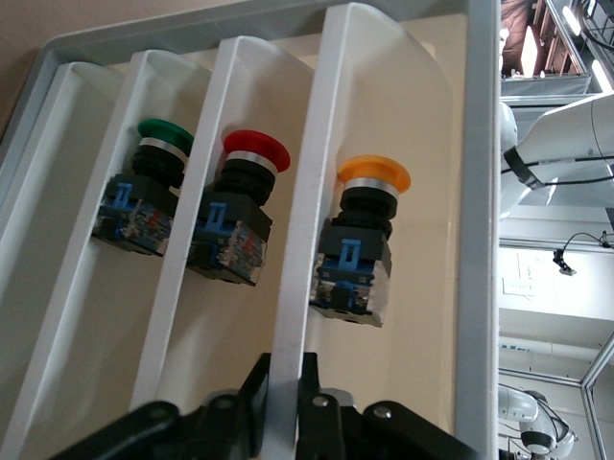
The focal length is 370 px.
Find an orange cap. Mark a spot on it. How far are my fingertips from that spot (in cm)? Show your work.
Where the fingertips would meet: pixel (286, 374), depth ~ 16.4 cm
Orange cap: pixel (369, 167), depth ~ 17.3 cm
Forward = object depth - fingertip depth = 17.3 - 16.4 = 0.9 cm
Right of the fingertips ~ 3.8 cm
Down from the fingertips ~ -9.3 cm
Distance = sqrt(forward**2 + right**2 + down**2) = sqrt(0.9**2 + 3.8**2 + (-9.3)**2) = 10.1 cm
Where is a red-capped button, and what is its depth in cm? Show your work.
Location: (259, 143)
Edges: (227, 136), (290, 159)
Apparent size = sqrt((290 - 227)**2 + (159 - 136)**2) = 67 px
Physical size ~ 3.5 cm
Depth = focal length * physical size / apparent size = 370 * 3.5 / 67 = 19.3 cm
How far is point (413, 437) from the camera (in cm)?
9.7
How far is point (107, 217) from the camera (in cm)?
20.4
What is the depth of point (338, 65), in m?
0.170
